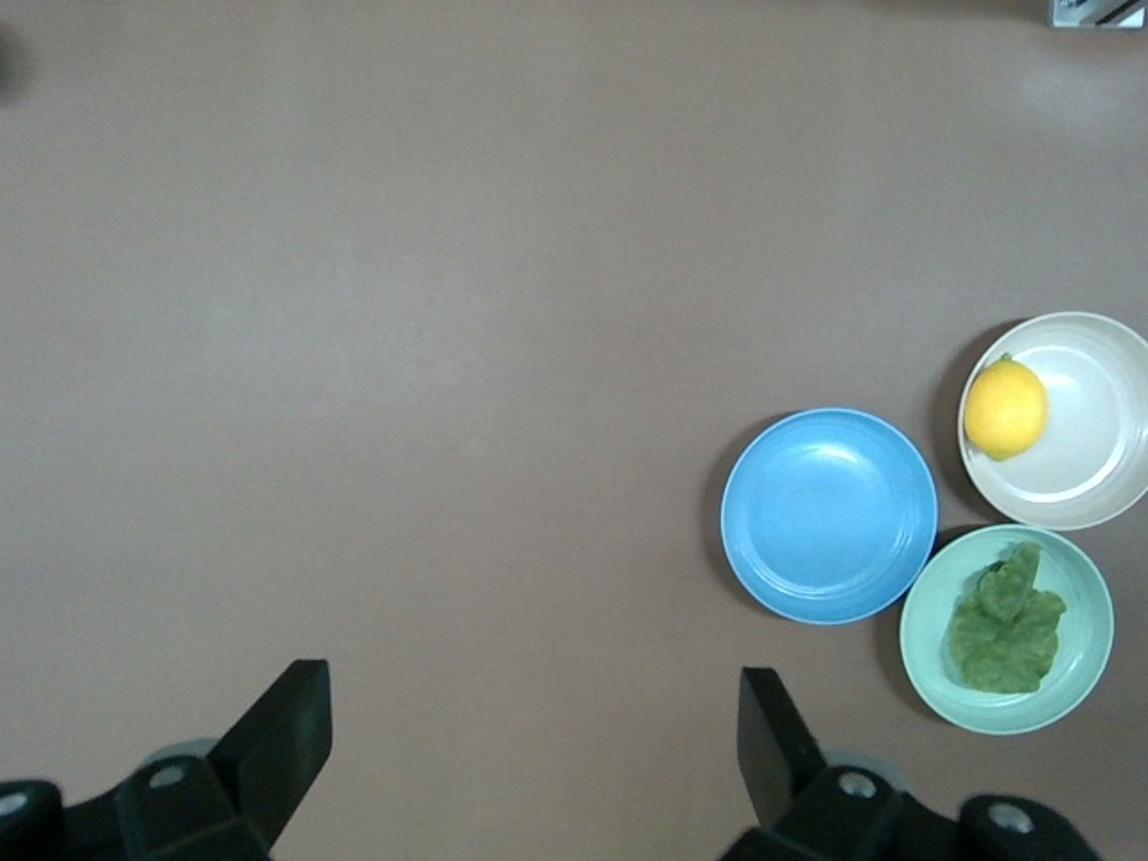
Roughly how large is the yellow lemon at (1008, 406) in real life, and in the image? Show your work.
Actual size ≈ 7.8 cm
Endpoints: (973, 442), (1038, 377)
Apparent size = √((1038 − 973)² + (442 − 377)²) = 92 px
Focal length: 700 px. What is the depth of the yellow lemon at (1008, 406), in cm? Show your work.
Depth = focal length × actual size ÷ apparent size = 700 × 7.8 ÷ 92 = 59.3 cm
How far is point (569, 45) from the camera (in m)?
0.62
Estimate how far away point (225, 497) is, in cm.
64.6
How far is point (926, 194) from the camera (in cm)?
63.5
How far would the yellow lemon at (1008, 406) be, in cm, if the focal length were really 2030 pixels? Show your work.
Depth = focal length × actual size ÷ apparent size = 2030 × 7.8 ÷ 92 = 172.1 cm
